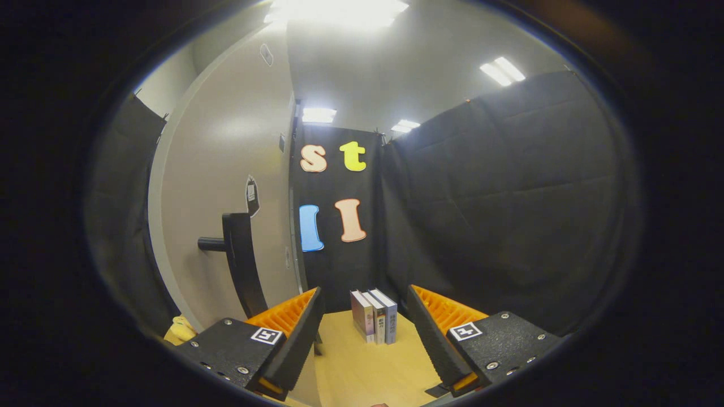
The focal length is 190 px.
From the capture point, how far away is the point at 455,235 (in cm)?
86.0

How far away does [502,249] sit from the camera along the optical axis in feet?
2.04

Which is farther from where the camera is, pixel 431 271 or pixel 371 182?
pixel 371 182

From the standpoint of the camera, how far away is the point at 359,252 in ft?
3.85

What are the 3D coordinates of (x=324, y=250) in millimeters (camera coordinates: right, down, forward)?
(-258, 272, 1075)

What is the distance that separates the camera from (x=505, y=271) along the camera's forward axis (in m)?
0.59

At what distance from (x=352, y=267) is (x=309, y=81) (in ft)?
7.94

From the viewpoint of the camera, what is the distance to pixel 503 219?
627mm

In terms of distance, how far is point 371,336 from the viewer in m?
0.51

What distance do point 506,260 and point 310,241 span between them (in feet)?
3.37

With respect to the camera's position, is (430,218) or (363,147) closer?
(430,218)

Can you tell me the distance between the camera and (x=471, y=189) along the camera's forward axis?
778 mm

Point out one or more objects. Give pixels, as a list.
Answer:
- wooden shelf [367, 373]
- pale cabinet door [226, 169]

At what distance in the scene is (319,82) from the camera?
1.73 metres

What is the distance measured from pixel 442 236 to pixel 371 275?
0.55 m

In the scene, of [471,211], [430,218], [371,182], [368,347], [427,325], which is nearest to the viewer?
[427,325]

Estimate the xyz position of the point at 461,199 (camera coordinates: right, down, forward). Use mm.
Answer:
(467, -65, 829)

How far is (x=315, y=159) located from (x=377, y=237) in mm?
745
